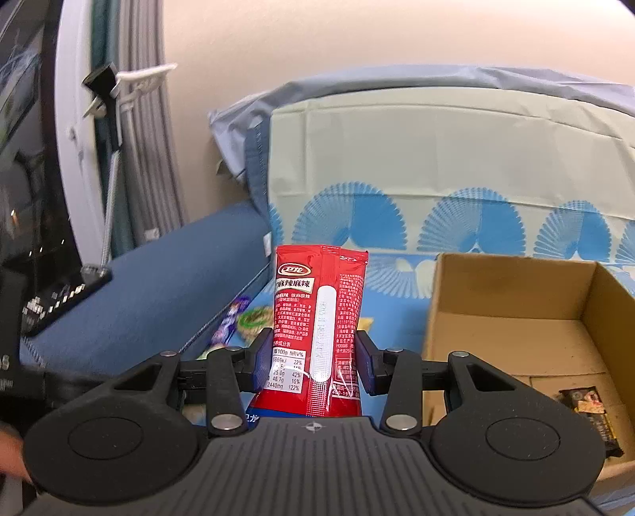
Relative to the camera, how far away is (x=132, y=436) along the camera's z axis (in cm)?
4.5

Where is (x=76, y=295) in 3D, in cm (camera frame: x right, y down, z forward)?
(-30.7, 3.8, 29.1)

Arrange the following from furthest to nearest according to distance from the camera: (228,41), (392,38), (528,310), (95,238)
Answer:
(95,238)
(228,41)
(392,38)
(528,310)

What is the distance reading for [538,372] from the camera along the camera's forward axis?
0.281 m

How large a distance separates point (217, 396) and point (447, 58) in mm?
929

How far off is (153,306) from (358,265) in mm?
322

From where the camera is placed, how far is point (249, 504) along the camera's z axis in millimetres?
35

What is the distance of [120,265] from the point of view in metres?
0.396

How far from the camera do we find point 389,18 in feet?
2.069

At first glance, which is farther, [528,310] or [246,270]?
[246,270]

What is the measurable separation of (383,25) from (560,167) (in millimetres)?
631

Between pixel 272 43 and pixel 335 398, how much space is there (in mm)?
1010

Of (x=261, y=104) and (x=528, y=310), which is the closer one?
(x=528, y=310)

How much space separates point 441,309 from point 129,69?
114.5cm

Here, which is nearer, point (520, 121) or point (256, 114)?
point (520, 121)

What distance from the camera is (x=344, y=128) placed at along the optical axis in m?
0.665

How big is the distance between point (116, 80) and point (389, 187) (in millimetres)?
793

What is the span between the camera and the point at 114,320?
0.309 meters

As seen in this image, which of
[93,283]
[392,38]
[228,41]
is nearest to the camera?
[93,283]

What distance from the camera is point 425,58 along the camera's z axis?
2.134 feet

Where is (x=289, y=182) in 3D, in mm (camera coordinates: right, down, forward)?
(-62, -207, 720)

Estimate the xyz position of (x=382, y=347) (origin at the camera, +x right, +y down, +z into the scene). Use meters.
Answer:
(0.105, 0.126, 0.439)

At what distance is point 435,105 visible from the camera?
59.2 cm
